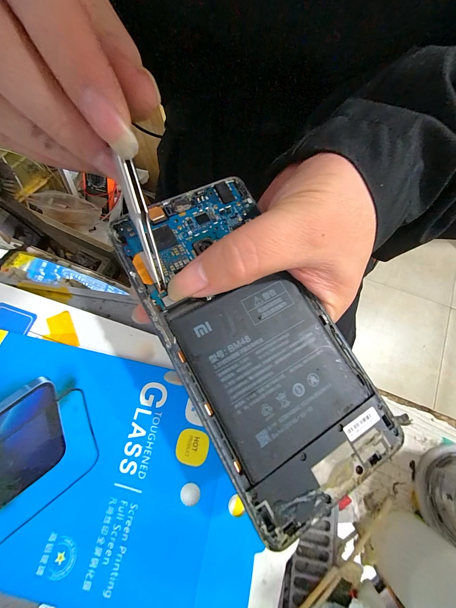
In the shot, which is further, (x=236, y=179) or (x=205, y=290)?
(x=236, y=179)

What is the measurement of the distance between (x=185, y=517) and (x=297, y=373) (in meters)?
0.094

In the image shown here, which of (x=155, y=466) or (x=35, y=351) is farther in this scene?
(x=35, y=351)

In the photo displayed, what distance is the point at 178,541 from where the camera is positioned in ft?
0.374

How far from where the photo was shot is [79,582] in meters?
0.110

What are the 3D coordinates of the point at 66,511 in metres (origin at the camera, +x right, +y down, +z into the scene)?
(-0.084, 0.108, 0.119)

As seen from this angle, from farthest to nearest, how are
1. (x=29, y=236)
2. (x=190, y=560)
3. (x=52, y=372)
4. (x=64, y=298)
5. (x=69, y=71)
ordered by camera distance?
(x=29, y=236) > (x=64, y=298) > (x=52, y=372) > (x=190, y=560) > (x=69, y=71)

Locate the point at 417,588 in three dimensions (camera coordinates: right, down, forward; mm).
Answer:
(78, 117, 94)

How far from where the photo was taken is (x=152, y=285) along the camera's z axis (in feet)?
0.351

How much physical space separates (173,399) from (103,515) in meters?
0.065

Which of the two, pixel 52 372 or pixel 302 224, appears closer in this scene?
pixel 302 224

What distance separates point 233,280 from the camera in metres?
0.095

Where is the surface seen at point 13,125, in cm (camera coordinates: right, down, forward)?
(-8.5, -7.1, 9.1)

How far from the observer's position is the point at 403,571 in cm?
10.2

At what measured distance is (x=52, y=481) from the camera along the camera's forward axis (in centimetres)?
12.3

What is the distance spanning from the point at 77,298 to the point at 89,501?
12.0cm

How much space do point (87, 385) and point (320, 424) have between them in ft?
0.418

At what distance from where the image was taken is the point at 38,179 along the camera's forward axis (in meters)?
0.714

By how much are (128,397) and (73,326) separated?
61 mm

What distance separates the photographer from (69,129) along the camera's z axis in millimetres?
88

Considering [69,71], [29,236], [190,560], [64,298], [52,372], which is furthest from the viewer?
[29,236]

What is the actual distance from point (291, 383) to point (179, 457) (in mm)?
74

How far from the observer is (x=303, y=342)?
0.353ft
